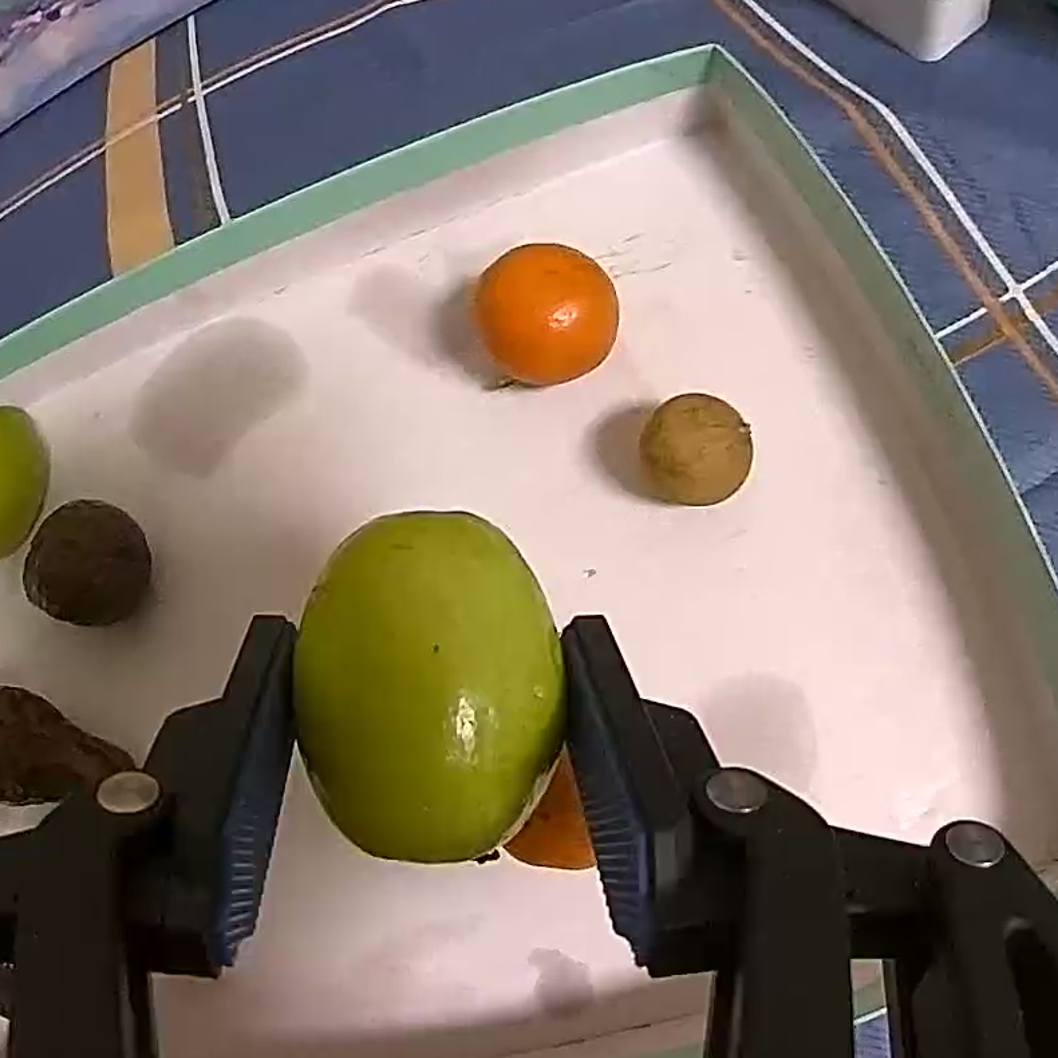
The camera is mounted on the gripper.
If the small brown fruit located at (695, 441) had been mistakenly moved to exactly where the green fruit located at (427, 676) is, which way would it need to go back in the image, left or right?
right

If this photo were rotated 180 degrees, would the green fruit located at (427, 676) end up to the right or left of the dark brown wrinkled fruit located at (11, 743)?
left

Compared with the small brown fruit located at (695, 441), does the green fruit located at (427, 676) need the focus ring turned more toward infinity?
no

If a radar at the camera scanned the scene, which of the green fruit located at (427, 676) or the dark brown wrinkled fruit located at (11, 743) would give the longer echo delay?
the dark brown wrinkled fruit

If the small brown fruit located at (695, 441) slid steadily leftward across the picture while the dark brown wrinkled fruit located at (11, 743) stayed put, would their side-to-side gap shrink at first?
yes

